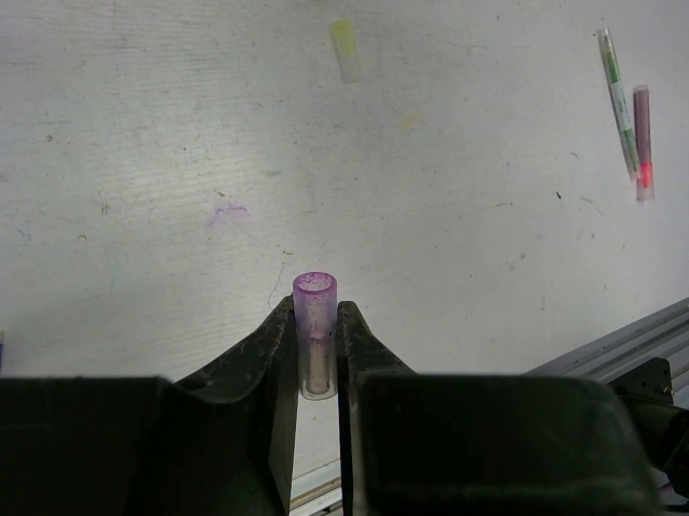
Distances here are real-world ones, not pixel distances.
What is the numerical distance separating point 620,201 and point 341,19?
0.341 metres

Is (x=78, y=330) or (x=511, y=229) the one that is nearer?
(x=78, y=330)

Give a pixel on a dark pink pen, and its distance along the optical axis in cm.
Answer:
(643, 134), 43.9 cm

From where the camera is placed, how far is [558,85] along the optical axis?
1.282 feet

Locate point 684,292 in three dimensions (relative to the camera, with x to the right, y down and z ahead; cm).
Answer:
(40.9, 3.6, 49.2)

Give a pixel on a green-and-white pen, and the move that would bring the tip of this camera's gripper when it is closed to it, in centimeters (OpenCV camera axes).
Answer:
[616,97], offset (28.7, -18.3, 27.1)

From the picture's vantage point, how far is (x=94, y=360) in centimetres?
23.9

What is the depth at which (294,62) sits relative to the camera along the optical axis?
0.282 m

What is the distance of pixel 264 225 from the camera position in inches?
10.95

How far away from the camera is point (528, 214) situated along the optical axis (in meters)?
0.380

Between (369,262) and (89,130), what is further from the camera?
(369,262)

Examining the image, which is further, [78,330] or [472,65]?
[472,65]

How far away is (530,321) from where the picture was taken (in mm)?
385

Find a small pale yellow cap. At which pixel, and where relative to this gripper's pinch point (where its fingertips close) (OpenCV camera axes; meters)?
[345,49], offset (0.011, -0.167, 0.148)

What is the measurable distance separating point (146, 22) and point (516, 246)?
12.83 inches

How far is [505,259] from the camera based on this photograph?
37.0 cm

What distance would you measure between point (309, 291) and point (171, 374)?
0.167m

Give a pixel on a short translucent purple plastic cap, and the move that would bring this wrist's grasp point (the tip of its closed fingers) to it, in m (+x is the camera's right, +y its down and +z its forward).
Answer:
[314, 296], offset (-0.001, -0.006, -0.019)

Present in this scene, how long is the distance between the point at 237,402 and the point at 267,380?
0.074 feet

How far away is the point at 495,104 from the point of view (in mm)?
359

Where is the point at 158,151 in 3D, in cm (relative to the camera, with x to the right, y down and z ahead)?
(-10.5, -6.6, 24.9)
